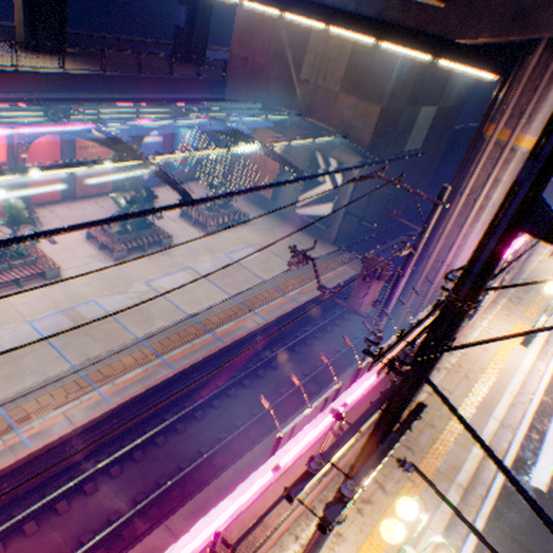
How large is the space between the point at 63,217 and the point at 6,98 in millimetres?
6587

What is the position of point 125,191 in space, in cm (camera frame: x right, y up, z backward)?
(-1037, 569, -3115)

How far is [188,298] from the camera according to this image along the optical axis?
74.1 feet

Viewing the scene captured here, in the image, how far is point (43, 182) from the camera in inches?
1023

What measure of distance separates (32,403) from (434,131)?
33.8 m

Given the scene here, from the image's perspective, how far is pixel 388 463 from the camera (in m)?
9.10

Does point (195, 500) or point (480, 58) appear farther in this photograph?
point (480, 58)

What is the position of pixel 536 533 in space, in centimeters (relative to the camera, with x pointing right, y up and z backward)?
(502, -502, -883)

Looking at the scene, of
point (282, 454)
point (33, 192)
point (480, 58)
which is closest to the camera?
point (282, 454)

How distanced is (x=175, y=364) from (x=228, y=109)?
58.4 feet

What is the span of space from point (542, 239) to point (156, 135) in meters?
30.8

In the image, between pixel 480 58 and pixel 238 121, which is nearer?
pixel 480 58

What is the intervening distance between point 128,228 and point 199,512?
52.3ft

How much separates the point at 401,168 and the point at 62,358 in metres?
27.8

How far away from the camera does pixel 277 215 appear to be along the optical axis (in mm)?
34387

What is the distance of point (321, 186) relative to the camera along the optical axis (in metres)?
30.6

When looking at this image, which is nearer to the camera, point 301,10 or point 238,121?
point 301,10

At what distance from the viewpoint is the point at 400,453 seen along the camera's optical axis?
9406 mm

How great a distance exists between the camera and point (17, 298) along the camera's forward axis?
1933 cm

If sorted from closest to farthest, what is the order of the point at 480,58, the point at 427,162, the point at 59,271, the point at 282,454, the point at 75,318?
the point at 282,454
the point at 480,58
the point at 75,318
the point at 59,271
the point at 427,162

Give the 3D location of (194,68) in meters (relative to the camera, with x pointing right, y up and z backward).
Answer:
(-7.39, 18.07, -41.51)

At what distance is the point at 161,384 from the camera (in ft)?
57.8

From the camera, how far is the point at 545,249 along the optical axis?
23115 mm
